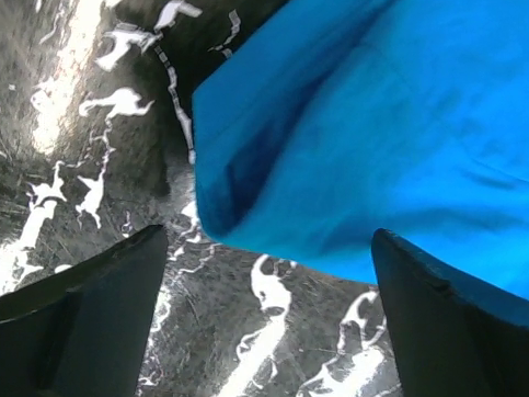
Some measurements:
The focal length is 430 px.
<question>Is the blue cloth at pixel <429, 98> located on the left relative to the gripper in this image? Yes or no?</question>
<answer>no</answer>
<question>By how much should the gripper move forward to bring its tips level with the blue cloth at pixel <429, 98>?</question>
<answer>39 millimetres</answer>
